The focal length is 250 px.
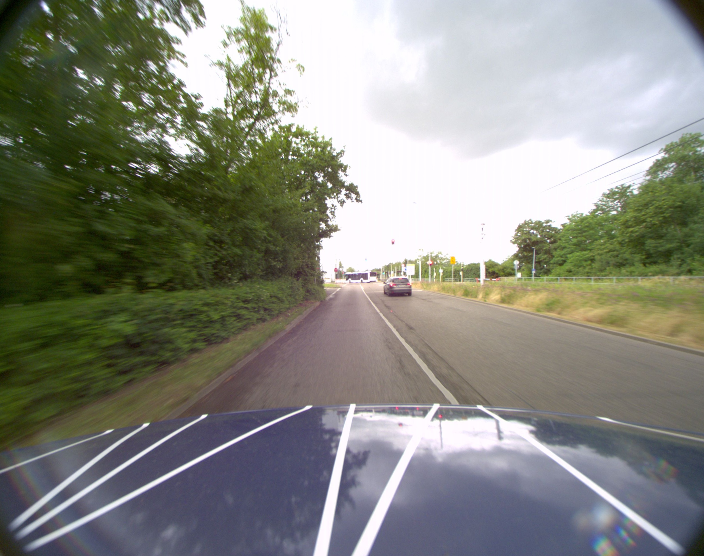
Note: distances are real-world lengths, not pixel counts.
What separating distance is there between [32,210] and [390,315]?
9664 millimetres

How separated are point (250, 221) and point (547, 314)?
1044 cm

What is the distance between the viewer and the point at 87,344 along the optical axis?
2772 millimetres

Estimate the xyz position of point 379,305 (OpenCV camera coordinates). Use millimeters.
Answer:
(1515, 1413, 14121)

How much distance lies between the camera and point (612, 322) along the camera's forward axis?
6.44 m

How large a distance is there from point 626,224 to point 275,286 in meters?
36.3

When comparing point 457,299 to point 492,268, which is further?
point 492,268

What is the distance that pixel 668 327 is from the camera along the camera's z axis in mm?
5211

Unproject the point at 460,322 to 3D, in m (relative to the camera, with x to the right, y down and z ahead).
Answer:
(3.71, 1.43, 8.56)

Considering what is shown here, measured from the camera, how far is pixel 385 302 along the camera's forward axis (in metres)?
15.9

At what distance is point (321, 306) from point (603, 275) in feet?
110

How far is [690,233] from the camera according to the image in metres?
23.1

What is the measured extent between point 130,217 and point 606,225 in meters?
52.7

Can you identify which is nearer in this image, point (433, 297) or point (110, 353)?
point (110, 353)

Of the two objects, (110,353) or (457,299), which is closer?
(110,353)

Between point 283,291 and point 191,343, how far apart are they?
5.52 metres

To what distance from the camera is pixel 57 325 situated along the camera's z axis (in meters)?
2.77

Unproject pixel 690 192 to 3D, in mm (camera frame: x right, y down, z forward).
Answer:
(31799, -8310, 23299)

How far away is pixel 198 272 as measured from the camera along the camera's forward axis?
5.44 metres

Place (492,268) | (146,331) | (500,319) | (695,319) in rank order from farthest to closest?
1. (492,268)
2. (500,319)
3. (695,319)
4. (146,331)

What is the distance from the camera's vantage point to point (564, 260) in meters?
36.3

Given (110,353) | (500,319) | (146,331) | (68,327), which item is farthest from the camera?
(500,319)

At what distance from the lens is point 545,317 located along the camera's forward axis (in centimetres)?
863
